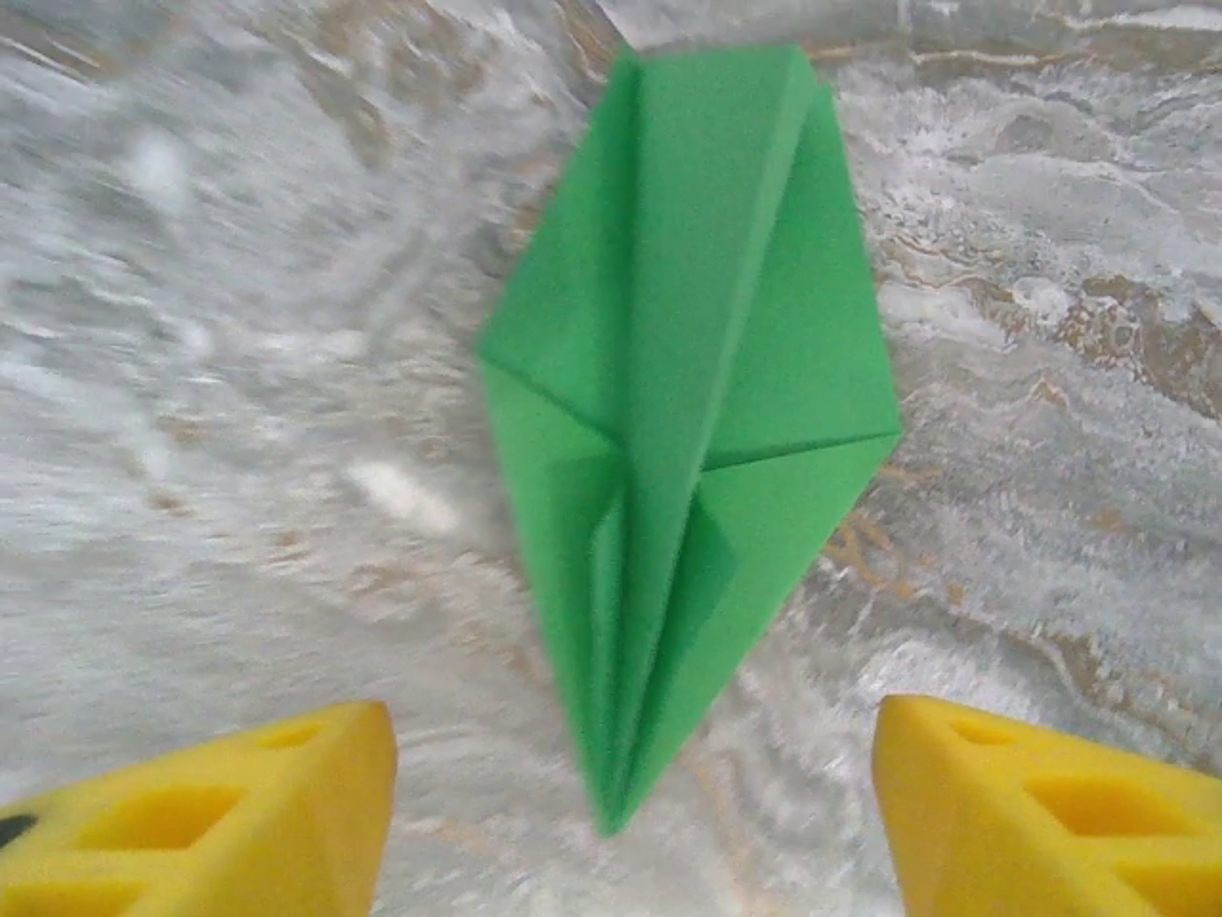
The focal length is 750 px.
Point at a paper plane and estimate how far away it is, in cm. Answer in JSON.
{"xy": [688, 402], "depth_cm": 17.2}
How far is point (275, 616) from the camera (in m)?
0.203
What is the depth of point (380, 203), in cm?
20.5
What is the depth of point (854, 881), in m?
0.209
